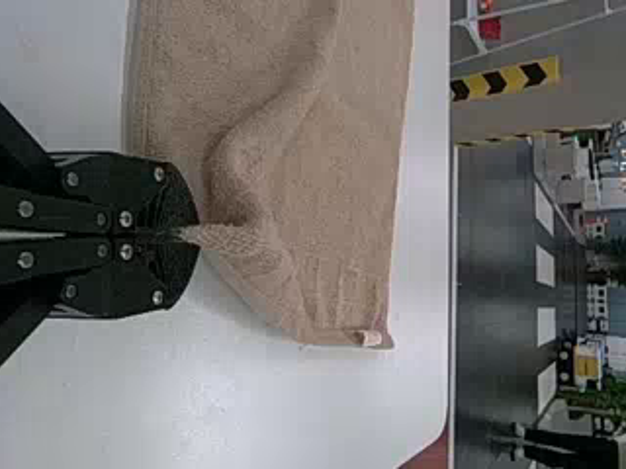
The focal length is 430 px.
> For this image, determine the depth of the point at <357, 395>.
A: 0.39 m
B: 0.84 m
A
> how much farther is the point at <517, 210> compared to the point at <345, 96>
A: 4.64 m
B: 8.09 m
A
> Distance from the point at <357, 395> to the point at <587, 229>?
A: 24.00 m
B: 38.61 m
C: 14.91 m
C
> Checking: how far is the point at <587, 229> from my camera right now?
A: 27.23 m
B: 12.61 m
B
> Along the viewing direction, how far away is the point at <515, 63>?
A: 0.97 m
B: 2.06 m
B
> I need to know: is the point at <476, 430> over 8 m from the camera?
A: Yes
B: No
B
> What's the 3D distance the point at <517, 210> to the point at <476, 430>?
A: 4.56 m
B: 2.79 m
B
